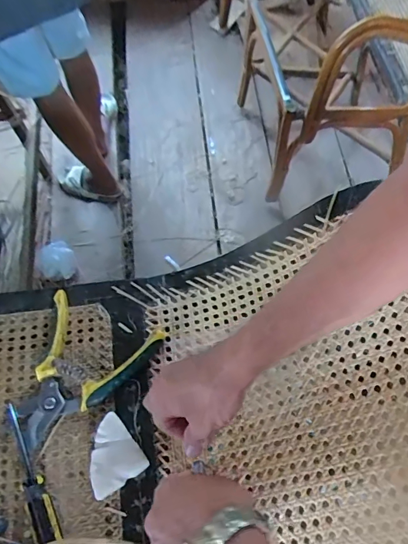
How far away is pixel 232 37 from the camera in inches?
78.93

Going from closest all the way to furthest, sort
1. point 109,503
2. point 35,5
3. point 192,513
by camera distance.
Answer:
point 192,513, point 109,503, point 35,5

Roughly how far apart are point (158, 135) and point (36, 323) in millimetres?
1357

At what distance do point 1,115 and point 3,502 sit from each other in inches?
52.77

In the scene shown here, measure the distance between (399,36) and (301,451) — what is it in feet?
3.528

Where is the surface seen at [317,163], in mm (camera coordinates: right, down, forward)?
(459, -410, 1645)

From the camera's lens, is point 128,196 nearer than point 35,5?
No

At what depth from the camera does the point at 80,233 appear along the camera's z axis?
1.531 m

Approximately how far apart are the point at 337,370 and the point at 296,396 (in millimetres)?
48

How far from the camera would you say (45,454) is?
16.98 inches

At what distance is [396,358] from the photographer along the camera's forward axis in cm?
34.2

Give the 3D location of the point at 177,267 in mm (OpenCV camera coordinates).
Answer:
(-80, 1, 1460)

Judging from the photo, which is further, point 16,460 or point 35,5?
point 35,5

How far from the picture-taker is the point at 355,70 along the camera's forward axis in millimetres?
1639

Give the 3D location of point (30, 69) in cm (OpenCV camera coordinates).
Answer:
(-42.0, -49.0, 121.3)

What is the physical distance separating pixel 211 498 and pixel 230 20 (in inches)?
84.27

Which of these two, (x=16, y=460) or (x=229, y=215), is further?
(x=229, y=215)

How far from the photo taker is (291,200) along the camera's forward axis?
1690 millimetres

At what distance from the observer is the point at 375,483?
0.305 m

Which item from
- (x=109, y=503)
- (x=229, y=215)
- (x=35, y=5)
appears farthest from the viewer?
(x=229, y=215)

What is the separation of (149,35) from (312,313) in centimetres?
198.1

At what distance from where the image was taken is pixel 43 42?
1190 millimetres

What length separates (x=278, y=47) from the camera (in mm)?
1766
